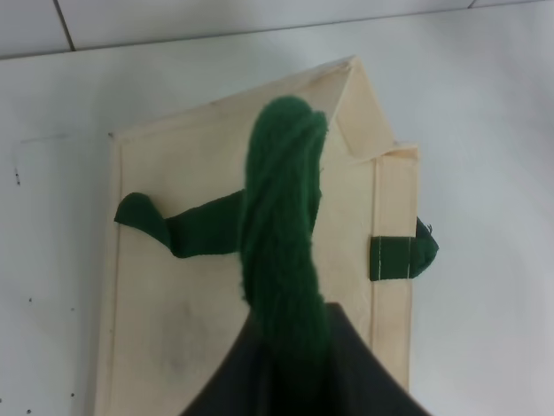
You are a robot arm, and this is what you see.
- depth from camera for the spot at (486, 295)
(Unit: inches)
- 19.3 in
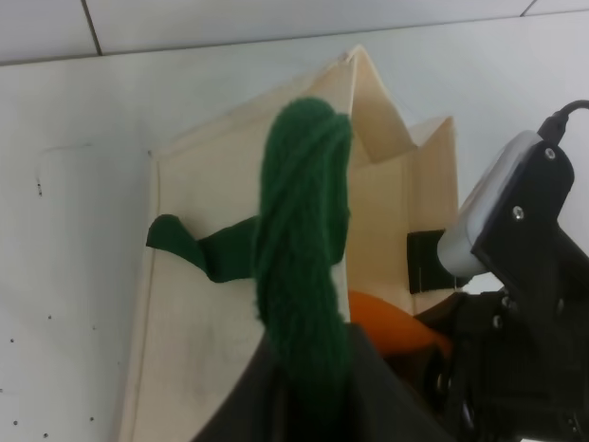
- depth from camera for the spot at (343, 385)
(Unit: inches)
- 3.9 in
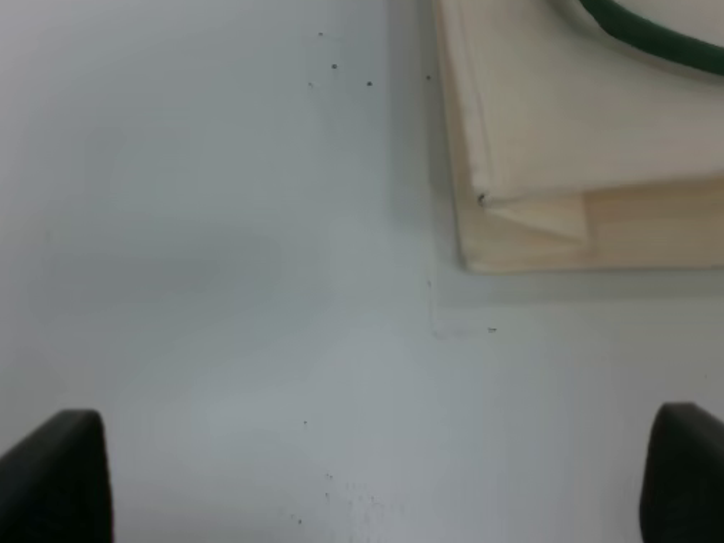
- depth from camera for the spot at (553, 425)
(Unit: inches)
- 14.3 in
